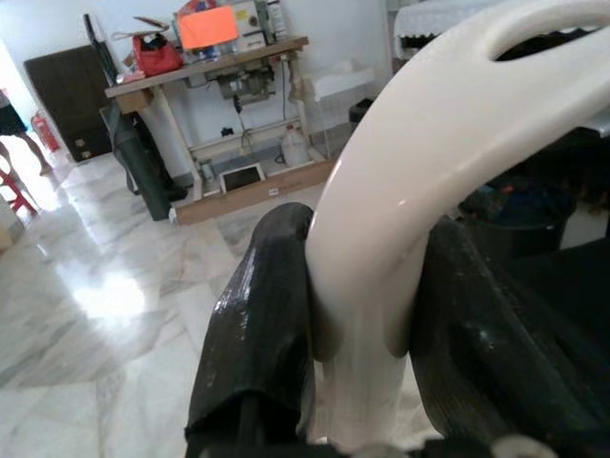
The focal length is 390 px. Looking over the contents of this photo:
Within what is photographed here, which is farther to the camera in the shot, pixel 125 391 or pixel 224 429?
pixel 125 391

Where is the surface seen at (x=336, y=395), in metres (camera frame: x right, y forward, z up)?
(0.007, 0.086, -0.039)

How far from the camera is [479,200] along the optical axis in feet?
3.648

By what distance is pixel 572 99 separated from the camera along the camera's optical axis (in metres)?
0.078

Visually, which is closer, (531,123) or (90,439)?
(531,123)

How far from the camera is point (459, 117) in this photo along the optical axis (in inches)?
3.53

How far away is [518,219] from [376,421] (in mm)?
1051

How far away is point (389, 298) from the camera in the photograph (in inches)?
2.59

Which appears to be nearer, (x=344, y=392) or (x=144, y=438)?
(x=344, y=392)

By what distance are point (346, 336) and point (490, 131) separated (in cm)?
5.5

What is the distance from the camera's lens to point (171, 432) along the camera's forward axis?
0.993 metres

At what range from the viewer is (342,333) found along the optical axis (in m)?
0.071

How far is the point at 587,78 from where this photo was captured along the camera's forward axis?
0.252ft

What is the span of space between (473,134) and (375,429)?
0.262 feet

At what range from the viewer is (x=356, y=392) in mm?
85

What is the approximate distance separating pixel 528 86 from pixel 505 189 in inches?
45.74

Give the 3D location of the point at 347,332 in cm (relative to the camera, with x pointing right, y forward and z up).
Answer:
(0.8, 7.0, -2.0)
